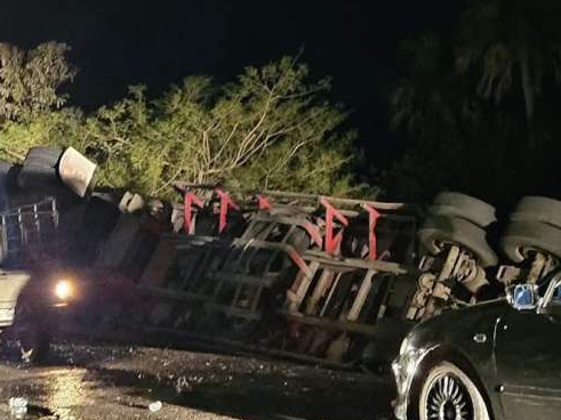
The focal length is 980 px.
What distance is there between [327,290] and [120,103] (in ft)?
37.7

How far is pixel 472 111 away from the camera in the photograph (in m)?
39.2

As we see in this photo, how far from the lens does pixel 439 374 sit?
6429 millimetres

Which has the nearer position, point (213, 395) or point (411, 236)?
point (213, 395)

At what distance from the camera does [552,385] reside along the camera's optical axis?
221 inches

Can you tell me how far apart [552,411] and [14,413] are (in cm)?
532

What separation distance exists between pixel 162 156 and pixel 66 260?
26.2 ft

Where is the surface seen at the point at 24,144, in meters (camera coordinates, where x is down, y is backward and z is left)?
(-1.56, -23.35, 6.08)

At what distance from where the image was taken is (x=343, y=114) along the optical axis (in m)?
25.1

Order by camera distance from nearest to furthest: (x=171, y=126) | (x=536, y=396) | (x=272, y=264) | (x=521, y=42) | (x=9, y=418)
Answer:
(x=536, y=396)
(x=9, y=418)
(x=272, y=264)
(x=171, y=126)
(x=521, y=42)

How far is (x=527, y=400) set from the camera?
5758 mm

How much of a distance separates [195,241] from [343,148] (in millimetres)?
10676

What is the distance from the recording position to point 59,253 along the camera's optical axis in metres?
14.6

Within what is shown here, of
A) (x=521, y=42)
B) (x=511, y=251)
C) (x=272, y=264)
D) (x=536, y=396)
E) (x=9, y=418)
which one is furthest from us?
(x=521, y=42)

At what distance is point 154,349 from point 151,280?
7.84 feet

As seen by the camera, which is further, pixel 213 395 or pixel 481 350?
pixel 213 395

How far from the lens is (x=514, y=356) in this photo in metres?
5.85

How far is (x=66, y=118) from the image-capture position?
23631 millimetres

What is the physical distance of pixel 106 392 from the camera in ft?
33.3

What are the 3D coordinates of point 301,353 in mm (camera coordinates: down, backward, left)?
(1832, -12494, -264)

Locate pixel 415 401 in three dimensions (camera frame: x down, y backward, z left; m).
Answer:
(1.30, -6.64, -0.92)

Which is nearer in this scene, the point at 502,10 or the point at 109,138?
the point at 109,138

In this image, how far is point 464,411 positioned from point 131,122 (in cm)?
1786
